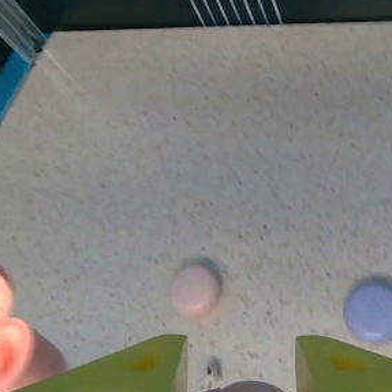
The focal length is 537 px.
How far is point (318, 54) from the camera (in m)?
0.62
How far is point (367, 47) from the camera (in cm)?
59.9
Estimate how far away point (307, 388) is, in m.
0.08
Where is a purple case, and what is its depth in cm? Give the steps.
Pixel: (374, 310)
Edge pixels: (375, 281), (375, 342)
Size in pixels = 342 − 281 = 61 px
Real size ≈ 4.7 cm
Distance = focal length × real size / size in pixels = 537 × 4.7 / 61 = 41.4 cm
